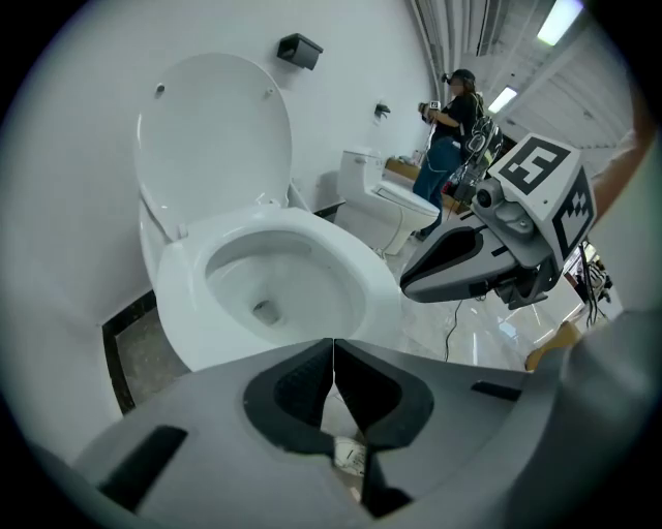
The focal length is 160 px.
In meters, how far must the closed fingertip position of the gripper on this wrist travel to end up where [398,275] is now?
1.038

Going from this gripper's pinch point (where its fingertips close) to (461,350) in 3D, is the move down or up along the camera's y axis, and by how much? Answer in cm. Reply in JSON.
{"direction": "down", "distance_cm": 42.9}

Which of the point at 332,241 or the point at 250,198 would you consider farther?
the point at 250,198

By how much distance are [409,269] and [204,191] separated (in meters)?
0.421

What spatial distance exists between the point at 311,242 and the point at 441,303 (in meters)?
0.981

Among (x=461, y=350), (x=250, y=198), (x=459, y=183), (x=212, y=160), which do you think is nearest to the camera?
(x=212, y=160)

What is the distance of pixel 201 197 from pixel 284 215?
0.669ft

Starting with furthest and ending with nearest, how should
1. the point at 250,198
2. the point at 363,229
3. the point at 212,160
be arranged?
1. the point at 363,229
2. the point at 250,198
3. the point at 212,160

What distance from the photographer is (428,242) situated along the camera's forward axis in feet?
0.525

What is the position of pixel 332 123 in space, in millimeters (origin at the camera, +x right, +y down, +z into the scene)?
(20, -950, 852)

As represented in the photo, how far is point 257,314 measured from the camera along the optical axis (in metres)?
0.475

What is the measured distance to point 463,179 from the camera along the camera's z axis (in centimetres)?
322.2

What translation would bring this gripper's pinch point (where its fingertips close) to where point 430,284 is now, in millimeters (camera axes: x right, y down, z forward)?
(78, -35, 10)

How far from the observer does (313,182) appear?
1068mm

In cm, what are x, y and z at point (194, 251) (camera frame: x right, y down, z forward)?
(-24.5, -2.1, 23.3)

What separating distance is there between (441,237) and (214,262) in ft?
1.300

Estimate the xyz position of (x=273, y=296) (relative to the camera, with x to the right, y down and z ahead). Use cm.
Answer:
(-18.0, 10.6, 48.3)

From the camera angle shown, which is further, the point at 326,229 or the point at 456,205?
the point at 456,205

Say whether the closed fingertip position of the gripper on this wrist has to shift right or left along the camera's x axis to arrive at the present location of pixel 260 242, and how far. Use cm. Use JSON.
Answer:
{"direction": "left", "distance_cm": 18.4}

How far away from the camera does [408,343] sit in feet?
2.101

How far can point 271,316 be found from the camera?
483mm

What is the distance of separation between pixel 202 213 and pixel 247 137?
21.2 centimetres

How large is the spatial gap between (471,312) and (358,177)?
123.9 centimetres

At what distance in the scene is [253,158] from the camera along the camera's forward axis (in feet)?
1.077

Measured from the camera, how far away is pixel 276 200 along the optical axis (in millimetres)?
421

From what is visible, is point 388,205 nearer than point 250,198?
No

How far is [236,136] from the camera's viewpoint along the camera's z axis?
274mm
